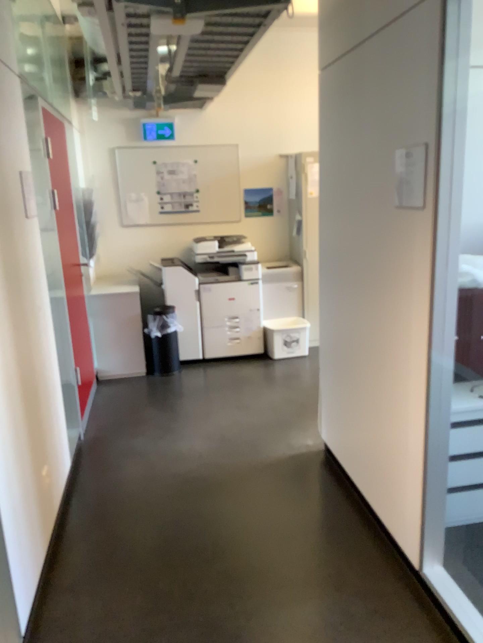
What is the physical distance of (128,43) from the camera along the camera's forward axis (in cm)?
264

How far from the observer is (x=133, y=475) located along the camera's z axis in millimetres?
3057

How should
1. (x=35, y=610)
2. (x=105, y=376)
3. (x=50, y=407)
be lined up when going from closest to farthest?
(x=35, y=610) < (x=50, y=407) < (x=105, y=376)

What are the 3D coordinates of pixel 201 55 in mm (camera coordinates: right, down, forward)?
(-217, -1438, 2945)

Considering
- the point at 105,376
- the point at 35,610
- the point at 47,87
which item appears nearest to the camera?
the point at 35,610

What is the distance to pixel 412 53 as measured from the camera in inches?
71.2

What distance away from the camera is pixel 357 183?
241 centimetres

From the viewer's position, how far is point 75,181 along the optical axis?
167 inches

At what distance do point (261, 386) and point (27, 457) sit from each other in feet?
7.92

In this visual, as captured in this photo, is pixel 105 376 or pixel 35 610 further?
pixel 105 376

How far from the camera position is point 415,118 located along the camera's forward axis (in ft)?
5.98

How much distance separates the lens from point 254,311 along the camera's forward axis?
4980mm

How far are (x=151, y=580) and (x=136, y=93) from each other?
3.29 m

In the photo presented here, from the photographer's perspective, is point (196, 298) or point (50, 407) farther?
point (196, 298)

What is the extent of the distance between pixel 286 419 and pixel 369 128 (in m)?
2.12

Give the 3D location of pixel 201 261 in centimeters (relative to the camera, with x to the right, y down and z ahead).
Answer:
(-36, -49, 488)

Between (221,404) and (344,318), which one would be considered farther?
(221,404)

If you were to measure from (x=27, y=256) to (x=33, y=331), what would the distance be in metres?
0.33

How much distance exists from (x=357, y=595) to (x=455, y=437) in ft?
2.50

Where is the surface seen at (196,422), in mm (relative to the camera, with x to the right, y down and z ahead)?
(-309, 752, 3709)

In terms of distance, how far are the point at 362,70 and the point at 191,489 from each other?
2.22 meters

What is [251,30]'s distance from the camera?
2559mm

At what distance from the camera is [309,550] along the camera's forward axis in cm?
235
